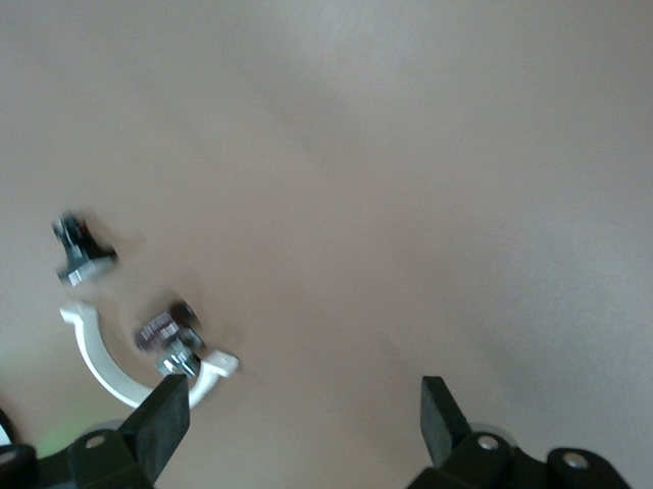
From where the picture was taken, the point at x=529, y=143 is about 29.0 centimetres away.
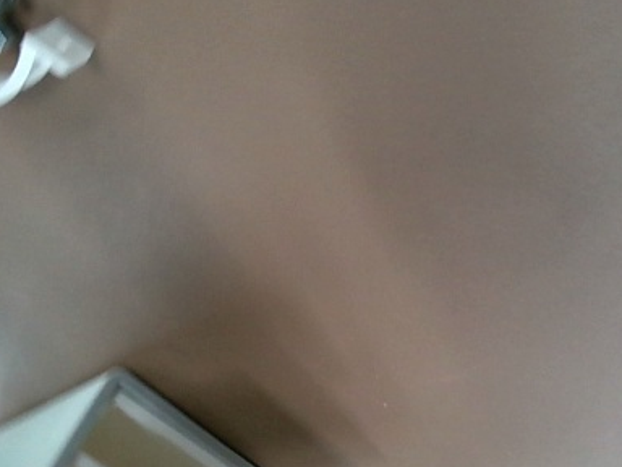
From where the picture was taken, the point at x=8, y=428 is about 72.0 centimetres away.
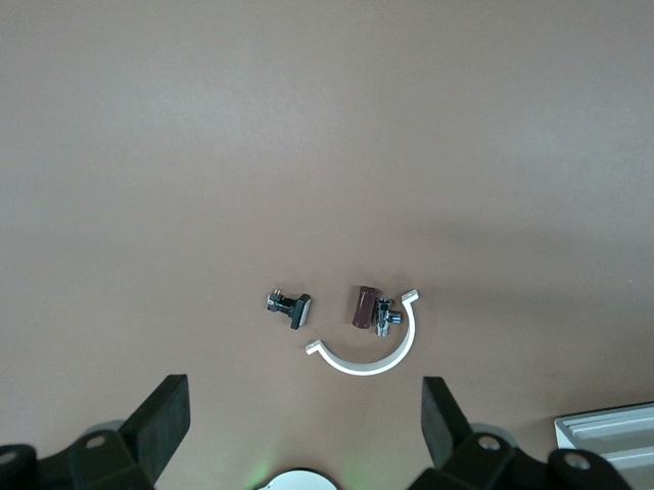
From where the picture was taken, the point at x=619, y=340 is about 62.1 centimetres away.
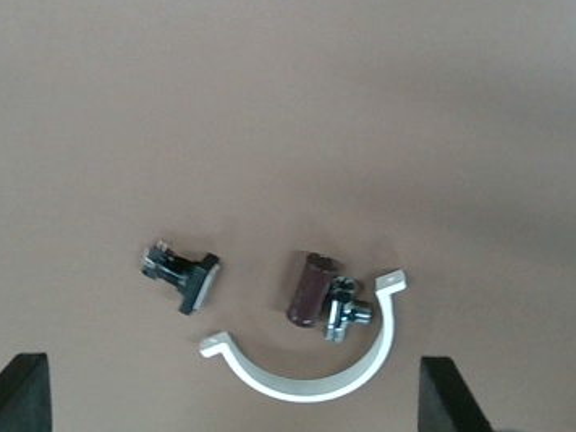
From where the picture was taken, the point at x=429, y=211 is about 55.4 centimetres away.
